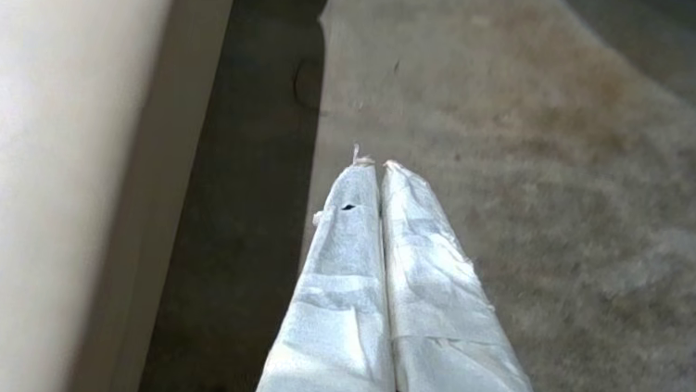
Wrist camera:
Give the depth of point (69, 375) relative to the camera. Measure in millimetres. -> 276 millimeters
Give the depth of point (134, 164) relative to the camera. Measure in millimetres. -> 337 millimeters
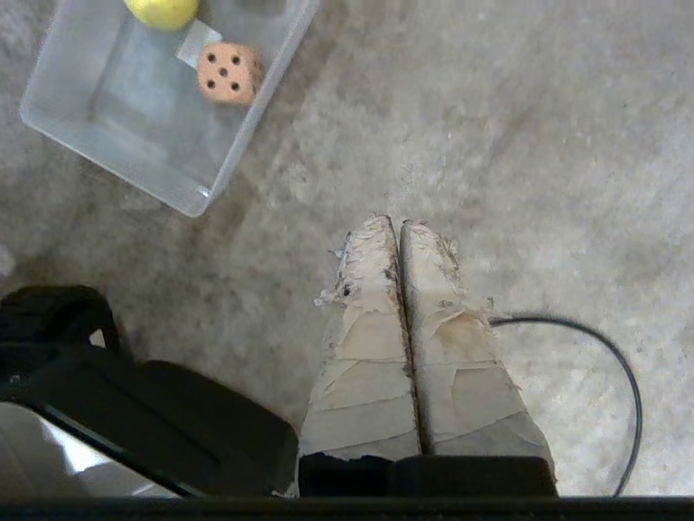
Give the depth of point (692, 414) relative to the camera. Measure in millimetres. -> 539 millimeters
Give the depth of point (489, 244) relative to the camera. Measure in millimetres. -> 492 millimeters
